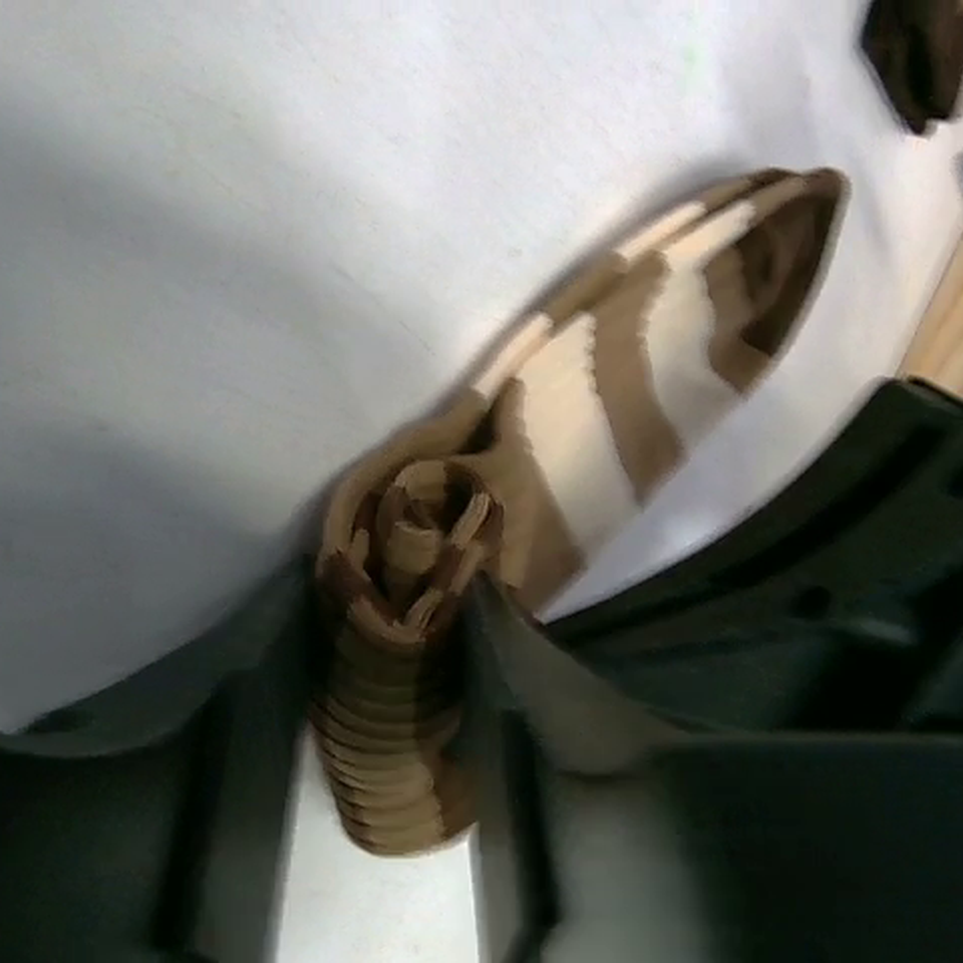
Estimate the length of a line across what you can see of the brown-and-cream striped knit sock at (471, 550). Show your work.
Actual span ≈ 16.8 cm
Opposite edges: (326, 772), (710, 189)
Apparent span = √((710 - 326)² + (772 - 189)²) = 698 px
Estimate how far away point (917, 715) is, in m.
0.142
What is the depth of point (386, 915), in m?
0.225
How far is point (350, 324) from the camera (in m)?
0.139
